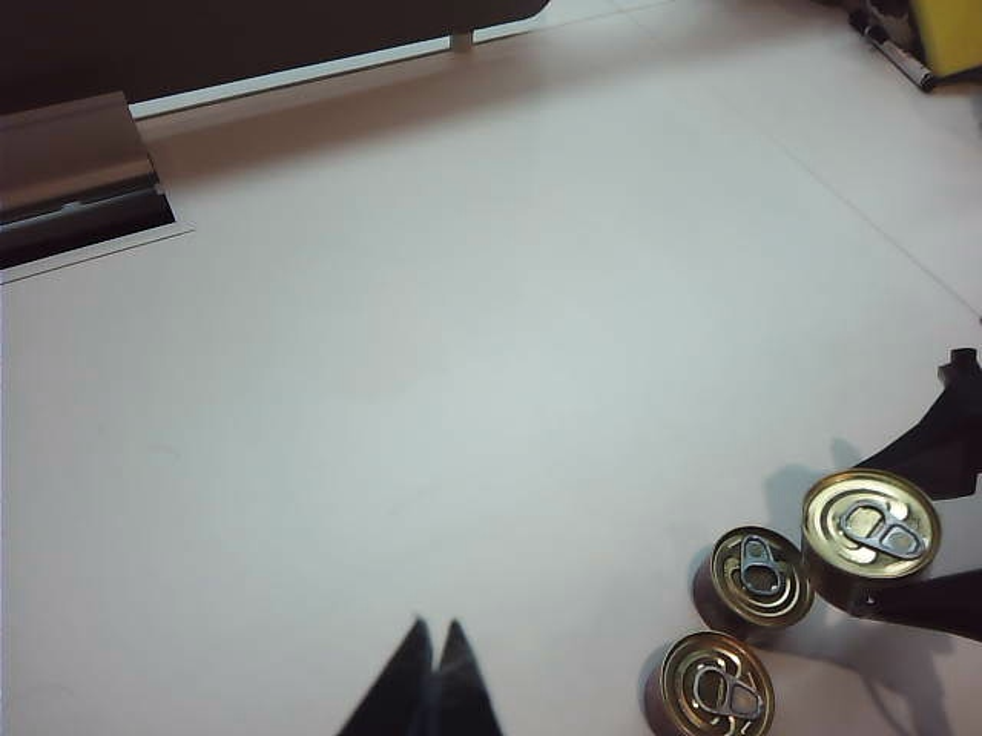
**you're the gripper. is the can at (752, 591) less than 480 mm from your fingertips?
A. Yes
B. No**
A

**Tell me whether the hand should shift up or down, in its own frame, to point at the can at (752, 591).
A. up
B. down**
B

